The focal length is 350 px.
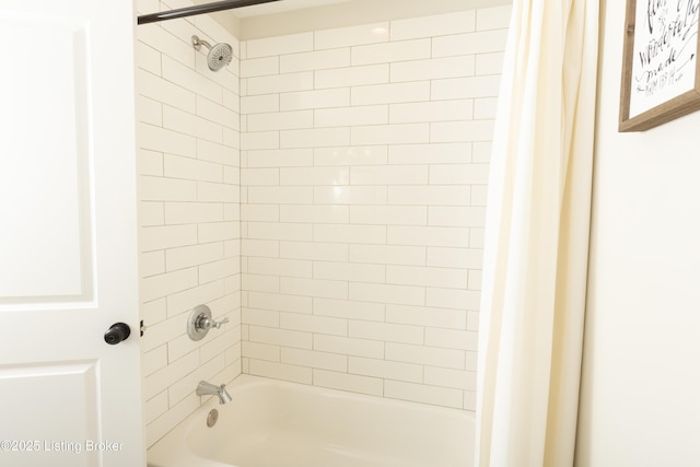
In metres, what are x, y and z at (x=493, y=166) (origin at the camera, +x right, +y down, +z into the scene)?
(0.43, -0.20, 1.04)

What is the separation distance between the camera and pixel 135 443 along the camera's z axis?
1.16m

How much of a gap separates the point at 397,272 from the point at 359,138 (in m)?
0.74

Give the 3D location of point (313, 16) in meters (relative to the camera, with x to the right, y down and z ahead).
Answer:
(-0.20, -1.16, 1.88)

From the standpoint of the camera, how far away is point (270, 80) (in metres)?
1.97

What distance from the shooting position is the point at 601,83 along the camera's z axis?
88cm

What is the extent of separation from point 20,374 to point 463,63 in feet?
6.82

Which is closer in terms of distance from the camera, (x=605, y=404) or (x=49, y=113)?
(x=605, y=404)

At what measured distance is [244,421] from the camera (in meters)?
1.96

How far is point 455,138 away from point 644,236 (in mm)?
1165

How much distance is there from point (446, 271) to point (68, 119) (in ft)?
5.30

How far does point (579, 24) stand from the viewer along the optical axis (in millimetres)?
918

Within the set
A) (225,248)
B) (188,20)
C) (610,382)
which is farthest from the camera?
(225,248)

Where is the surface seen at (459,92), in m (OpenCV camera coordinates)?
(0.53, -0.68, 1.70)

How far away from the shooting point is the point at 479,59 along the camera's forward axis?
1663mm

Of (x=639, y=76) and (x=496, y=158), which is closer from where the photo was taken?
(x=639, y=76)

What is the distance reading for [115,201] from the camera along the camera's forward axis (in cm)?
110

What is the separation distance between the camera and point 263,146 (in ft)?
6.59

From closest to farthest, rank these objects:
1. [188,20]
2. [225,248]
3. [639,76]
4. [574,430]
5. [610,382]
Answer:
[639,76] < [610,382] < [574,430] < [188,20] < [225,248]

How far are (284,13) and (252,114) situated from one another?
569 mm

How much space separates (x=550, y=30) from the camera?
901 millimetres

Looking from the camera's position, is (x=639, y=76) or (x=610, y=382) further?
(x=610, y=382)

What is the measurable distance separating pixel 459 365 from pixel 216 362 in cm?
129
